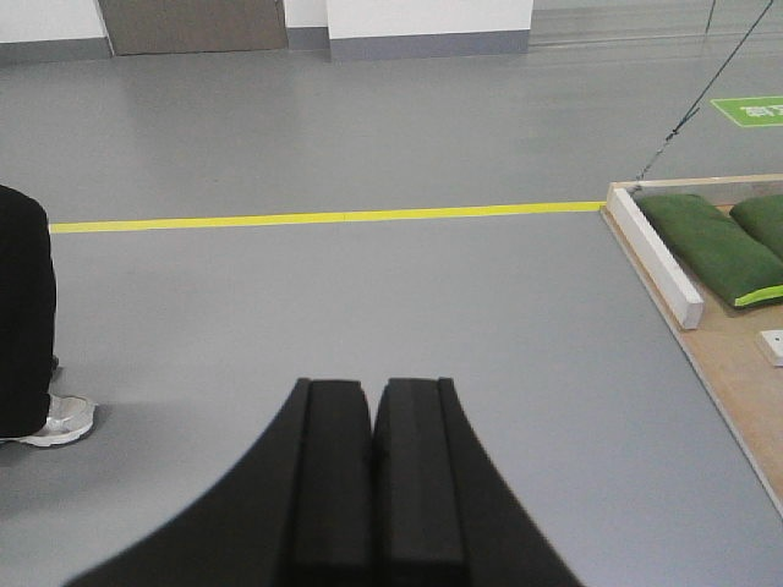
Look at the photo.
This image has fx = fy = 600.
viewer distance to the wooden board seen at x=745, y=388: 1.199 m
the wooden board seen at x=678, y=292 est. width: 0.080 m
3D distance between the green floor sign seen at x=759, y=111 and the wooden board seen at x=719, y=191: 0.857 m
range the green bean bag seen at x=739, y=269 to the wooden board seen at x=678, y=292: 0.160 m
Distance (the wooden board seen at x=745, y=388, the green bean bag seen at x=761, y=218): 0.572 m
